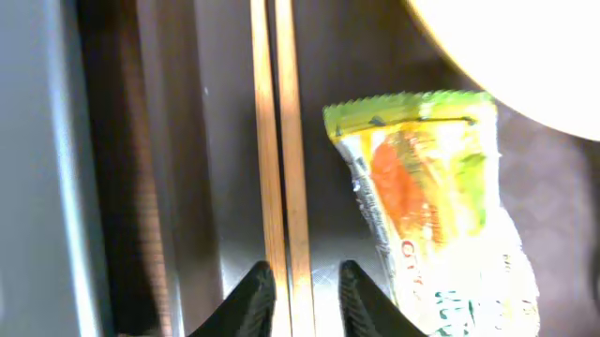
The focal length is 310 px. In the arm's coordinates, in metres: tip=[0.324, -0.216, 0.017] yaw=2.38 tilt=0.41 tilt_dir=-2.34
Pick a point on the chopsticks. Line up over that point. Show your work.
Chopsticks: pixel (294, 160)
Where the gripper would land: (299, 256)
Offset right in the image ≈ -0.002 m
Offset up in the image ≈ 0.035 m
Image right, in the arm's axes = (cos(yaw), sin(yaw)) = (cos(2.38), sin(2.38)) = (-0.724, 0.690)
Image up, in the arm's axes = (-sin(yaw), cos(yaw)) = (-0.690, -0.724)
Move = offset right · image right + offset up · image up = -0.002 · (-0.724, 0.690) + 0.035 · (-0.690, -0.724) = (-0.023, -0.027) m
Target = tip + move = (0.324, -0.216) + (-0.023, -0.027) = (0.301, -0.243) m
Distance to move = √((-0.023)² + (-0.027)²) = 0.035 m
Lined up before moving (within 0.02 m)? 0.035 ≥ 0.02, so no
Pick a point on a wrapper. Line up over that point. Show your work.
Wrapper: pixel (423, 196)
Where the gripper would land: (299, 256)
Offset right in the image ≈ 0.042 m
Offset up in the image ≈ 0.024 m
Image right, in the arm's axes = (cos(yaw), sin(yaw)) = (cos(2.38), sin(2.38)) = (-0.724, 0.690)
Image up, in the arm's axes = (-sin(yaw), cos(yaw)) = (-0.690, -0.724)
Move = offset right · image right + offset up · image up = 0.042 · (-0.724, 0.690) + 0.024 · (-0.690, -0.724) = (-0.047, 0.012) m
Target = tip + move = (0.324, -0.216) + (-0.047, 0.012) = (0.277, -0.204) m
Distance to move = √((-0.047)² + 0.012²) = 0.049 m
Lined up before moving (within 0.02 m)? 0.049 ≥ 0.02, so no
